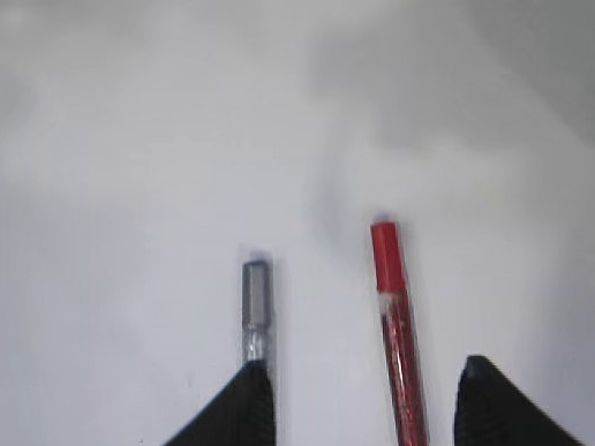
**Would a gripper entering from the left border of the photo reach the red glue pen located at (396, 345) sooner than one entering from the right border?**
no

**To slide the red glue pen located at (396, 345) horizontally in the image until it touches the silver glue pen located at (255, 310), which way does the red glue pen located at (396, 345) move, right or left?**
left

